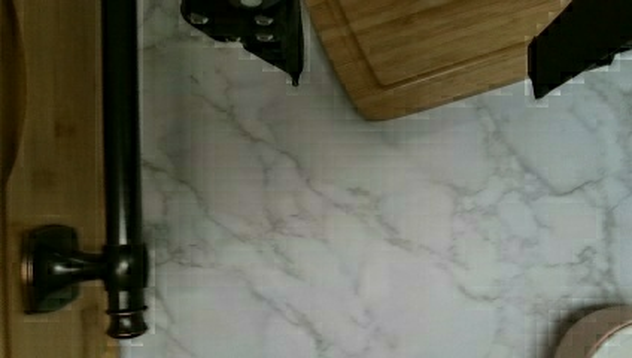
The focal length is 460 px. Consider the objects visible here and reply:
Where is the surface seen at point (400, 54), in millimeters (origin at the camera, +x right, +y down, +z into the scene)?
(58, -90, 345)

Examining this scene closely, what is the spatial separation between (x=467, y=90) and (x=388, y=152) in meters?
0.07

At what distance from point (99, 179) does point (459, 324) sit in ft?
0.97

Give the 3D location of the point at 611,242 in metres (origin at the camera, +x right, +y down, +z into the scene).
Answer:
(0.216, 0.051, 0.345)

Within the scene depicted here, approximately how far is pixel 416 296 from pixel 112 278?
0.22 metres

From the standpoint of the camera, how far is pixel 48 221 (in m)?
0.29

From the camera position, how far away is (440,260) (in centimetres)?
35.5

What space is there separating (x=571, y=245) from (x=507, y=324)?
7.7cm

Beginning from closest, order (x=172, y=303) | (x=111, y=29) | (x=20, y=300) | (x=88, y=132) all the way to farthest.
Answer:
1. (x=20, y=300)
2. (x=111, y=29)
3. (x=88, y=132)
4. (x=172, y=303)

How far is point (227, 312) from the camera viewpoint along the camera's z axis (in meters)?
0.37

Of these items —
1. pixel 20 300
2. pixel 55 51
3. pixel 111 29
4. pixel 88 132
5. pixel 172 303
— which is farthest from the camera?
pixel 172 303

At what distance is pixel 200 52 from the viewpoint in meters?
0.38

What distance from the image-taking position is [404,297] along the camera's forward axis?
356mm

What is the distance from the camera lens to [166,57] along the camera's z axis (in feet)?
1.25

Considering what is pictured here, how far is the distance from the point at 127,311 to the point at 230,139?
152mm

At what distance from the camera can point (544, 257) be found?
34.9 cm

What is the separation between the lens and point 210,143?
374mm

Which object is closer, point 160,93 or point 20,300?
point 20,300

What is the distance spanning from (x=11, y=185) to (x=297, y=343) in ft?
0.74

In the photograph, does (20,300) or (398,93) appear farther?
(398,93)

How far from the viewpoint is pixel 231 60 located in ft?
1.23

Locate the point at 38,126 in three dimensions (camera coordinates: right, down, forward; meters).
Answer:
(-0.177, -0.030, 0.287)
